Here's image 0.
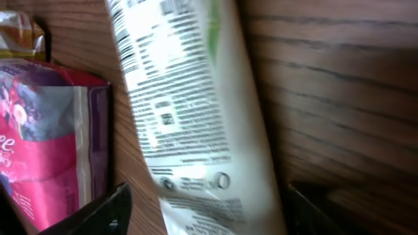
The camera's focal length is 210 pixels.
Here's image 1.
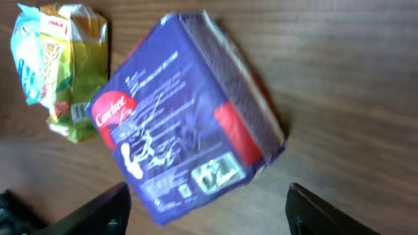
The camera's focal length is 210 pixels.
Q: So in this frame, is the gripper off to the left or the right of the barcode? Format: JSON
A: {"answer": "right"}
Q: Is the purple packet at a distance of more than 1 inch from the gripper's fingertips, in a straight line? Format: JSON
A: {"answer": true}
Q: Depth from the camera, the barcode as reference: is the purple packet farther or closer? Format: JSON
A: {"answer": "closer"}
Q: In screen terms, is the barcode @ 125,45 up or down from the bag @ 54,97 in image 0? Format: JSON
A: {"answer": "up"}
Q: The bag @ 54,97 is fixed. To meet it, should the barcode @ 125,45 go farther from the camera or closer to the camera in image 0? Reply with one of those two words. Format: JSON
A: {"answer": "farther"}
